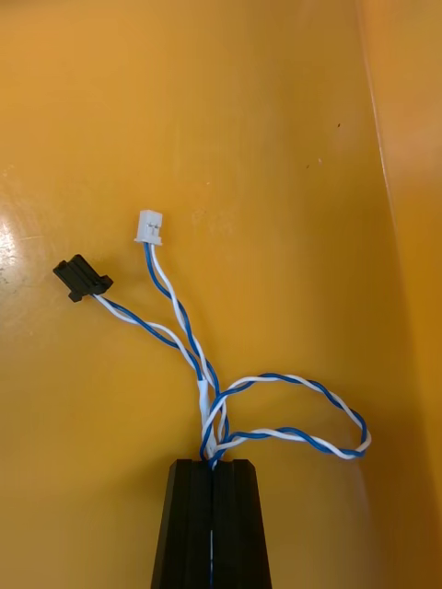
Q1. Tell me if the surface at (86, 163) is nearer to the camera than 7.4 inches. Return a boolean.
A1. True

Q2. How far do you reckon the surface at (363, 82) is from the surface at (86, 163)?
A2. 3.2 inches.

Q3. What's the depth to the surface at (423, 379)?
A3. 4.4 inches.

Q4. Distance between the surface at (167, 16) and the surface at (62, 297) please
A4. 3.3 inches.

